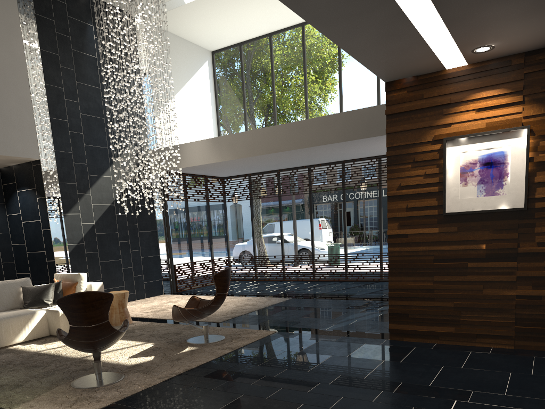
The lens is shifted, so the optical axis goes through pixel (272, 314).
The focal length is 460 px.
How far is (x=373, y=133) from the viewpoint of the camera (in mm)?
7886

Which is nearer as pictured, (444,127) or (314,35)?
(444,127)

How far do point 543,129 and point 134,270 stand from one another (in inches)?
314

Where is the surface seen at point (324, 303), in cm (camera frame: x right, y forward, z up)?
(93, 819, 21)

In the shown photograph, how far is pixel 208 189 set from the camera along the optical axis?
466 inches

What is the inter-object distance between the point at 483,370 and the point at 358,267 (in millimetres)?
6962

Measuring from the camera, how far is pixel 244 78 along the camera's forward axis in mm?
11510

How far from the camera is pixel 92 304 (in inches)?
158

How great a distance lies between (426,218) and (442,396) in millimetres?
2159

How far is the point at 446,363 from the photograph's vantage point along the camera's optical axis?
4350mm

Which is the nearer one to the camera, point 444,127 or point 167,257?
point 444,127

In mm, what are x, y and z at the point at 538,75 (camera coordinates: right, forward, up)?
(2420, 4170, 2174)

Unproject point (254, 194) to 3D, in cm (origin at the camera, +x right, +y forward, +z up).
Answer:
(-47, 1200, 315)

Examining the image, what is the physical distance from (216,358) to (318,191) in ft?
23.5

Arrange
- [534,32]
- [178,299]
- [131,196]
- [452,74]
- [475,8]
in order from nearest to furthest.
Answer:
1. [475,8]
2. [534,32]
3. [452,74]
4. [131,196]
5. [178,299]

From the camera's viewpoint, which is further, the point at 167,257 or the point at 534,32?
the point at 167,257

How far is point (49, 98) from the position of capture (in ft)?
26.6

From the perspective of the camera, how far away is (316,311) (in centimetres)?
746

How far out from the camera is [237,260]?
12.6m

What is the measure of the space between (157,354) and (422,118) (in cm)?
385

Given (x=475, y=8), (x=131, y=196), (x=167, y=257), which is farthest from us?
(x=167, y=257)

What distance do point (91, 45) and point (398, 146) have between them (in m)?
7.05

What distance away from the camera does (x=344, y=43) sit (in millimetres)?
3745
